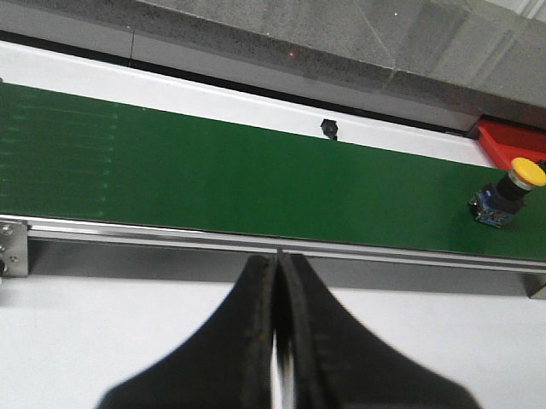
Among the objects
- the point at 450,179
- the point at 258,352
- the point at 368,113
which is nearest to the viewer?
the point at 258,352

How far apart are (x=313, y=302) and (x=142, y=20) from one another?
1.735ft

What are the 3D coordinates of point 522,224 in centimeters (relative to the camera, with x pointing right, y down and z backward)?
(28.7, 4.5, -48.7)

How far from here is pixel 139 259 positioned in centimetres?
37.6

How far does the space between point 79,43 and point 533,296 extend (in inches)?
25.83

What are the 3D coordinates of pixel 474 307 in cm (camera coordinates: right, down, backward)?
(22.4, 13.6, -47.1)

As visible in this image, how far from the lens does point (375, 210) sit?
0.419m

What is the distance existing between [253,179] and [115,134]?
5.14 inches

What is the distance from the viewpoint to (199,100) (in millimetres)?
579

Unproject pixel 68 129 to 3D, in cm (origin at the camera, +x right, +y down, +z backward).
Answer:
(-17.7, -4.9, -36.3)

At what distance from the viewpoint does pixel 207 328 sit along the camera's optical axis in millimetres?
78

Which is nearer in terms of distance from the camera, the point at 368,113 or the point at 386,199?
the point at 386,199

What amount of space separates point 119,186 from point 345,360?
0.304m

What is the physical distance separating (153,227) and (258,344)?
26.3 cm

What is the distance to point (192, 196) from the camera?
0.354 m

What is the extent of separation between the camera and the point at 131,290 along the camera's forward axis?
35.3 centimetres

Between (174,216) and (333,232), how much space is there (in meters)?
0.142

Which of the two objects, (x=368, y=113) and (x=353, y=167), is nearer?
(x=353, y=167)

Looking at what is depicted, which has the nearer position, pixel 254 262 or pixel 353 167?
pixel 254 262

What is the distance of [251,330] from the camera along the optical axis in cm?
7.7

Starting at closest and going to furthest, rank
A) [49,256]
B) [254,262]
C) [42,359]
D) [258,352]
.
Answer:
[258,352] < [254,262] < [42,359] < [49,256]

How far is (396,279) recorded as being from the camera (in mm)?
463

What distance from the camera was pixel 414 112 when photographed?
709 millimetres
